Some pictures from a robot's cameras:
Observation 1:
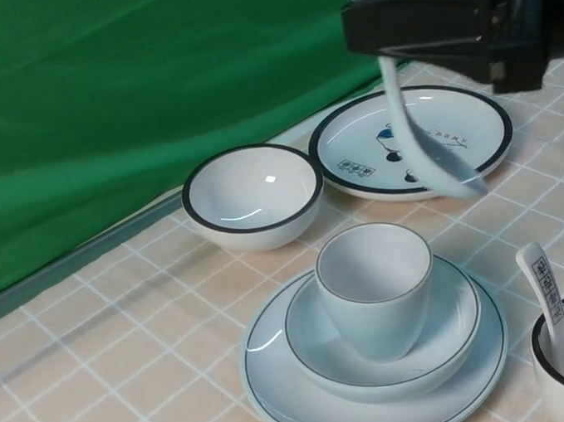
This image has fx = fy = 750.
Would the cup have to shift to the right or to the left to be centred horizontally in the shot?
left

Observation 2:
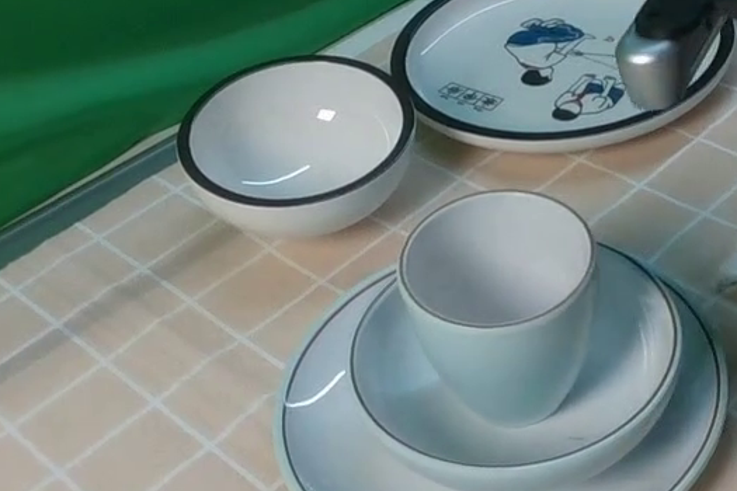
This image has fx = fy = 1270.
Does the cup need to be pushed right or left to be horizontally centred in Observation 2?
left

